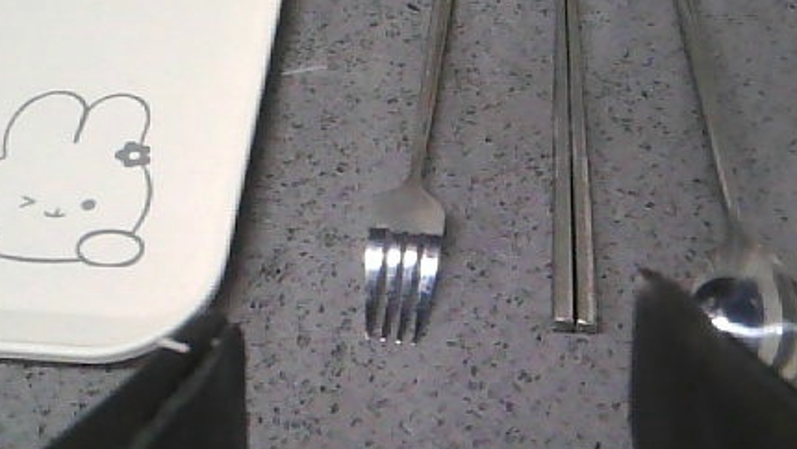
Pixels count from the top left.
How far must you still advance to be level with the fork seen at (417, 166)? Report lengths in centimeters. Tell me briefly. Roughly 19.5 cm ahead of the tips.
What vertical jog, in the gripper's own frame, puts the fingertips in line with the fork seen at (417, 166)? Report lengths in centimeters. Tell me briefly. Go 5.5 cm down.
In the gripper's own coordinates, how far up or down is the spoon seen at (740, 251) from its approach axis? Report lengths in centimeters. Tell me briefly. Go 7.8 cm down.
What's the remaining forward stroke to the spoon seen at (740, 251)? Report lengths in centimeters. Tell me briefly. 17.7 cm.
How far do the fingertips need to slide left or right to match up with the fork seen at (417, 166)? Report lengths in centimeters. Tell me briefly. Probably 0.7 cm to the left.
